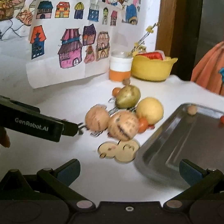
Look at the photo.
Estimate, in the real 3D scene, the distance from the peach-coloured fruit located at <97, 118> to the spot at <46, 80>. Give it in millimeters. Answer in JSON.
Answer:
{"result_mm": 193}
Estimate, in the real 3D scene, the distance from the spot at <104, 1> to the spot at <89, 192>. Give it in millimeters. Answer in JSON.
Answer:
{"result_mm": 529}
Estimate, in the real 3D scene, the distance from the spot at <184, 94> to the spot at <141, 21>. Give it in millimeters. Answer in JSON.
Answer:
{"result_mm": 419}
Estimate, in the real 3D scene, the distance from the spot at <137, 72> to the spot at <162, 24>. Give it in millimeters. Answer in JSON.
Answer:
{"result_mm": 306}
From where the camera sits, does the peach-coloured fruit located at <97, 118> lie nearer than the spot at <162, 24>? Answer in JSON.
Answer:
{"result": true}
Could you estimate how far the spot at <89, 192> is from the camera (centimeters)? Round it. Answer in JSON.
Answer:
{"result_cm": 17}
